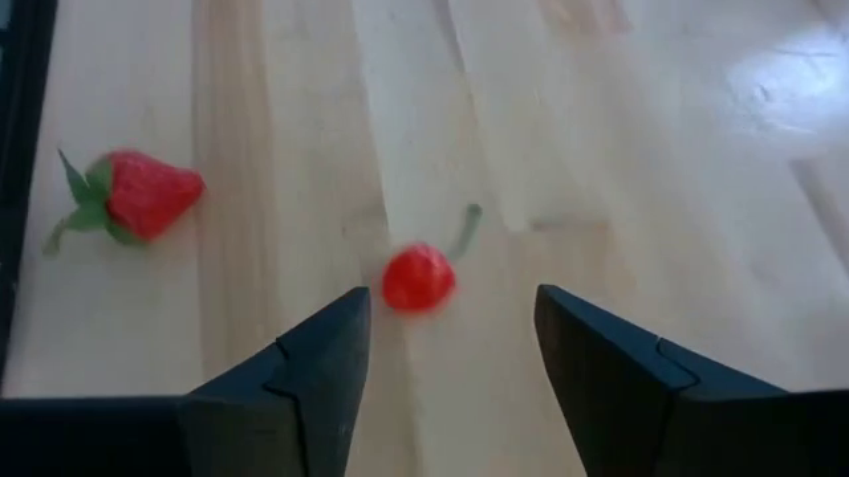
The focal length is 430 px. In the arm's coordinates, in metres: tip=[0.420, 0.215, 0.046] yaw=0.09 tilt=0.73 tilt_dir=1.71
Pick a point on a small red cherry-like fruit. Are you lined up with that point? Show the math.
Small red cherry-like fruit: at (418, 277)
Where the gripper would land if it went straight down: (458, 337)
Offset right in the image ≈ -0.014 m
Offset up in the image ≈ 0.017 m
Image right, in the arm's axes = (cos(yaw), sin(yaw)) = (cos(0.09), sin(0.09)) = (0.996, 0.090)
Image up, in the arm's axes = (-sin(yaw), cos(yaw)) = (-0.090, 0.996)
Move = offset right * image right + offset up * image up = -0.014 * (0.996, 0.090) + 0.017 * (-0.090, 0.996) = (-0.015, 0.016) m
Target = tip + move = (0.420, 0.215) + (-0.015, 0.016) = (0.405, 0.231) m
Length of the move = sqrt((-0.015)^2 + 0.016^2) = 0.022 m
Lined up (within 0.02 m)? 0.022 >= 0.02, so no
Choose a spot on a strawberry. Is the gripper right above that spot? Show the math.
Strawberry: at (133, 196)
Where the gripper would land if it went straight down: (458, 337)
Offset right in the image ≈ -0.111 m
Offset up in the image ≈ 0.043 m
Image right, in the arm's axes = (cos(yaw), sin(yaw)) = (cos(0.09), sin(0.09)) = (0.996, 0.090)
Image up, in the arm's axes = (-sin(yaw), cos(yaw)) = (-0.090, 0.996)
Move = offset right * image right + offset up * image up = -0.111 * (0.996, 0.090) + 0.043 * (-0.090, 0.996) = (-0.114, 0.033) m
Target = tip + move = (0.420, 0.215) + (-0.114, 0.033) = (0.306, 0.248) m
Length of the move = sqrt((-0.114)^2 + 0.033^2) = 0.119 m
Lined up (within 0.02 m)? 0.119 >= 0.02, so no
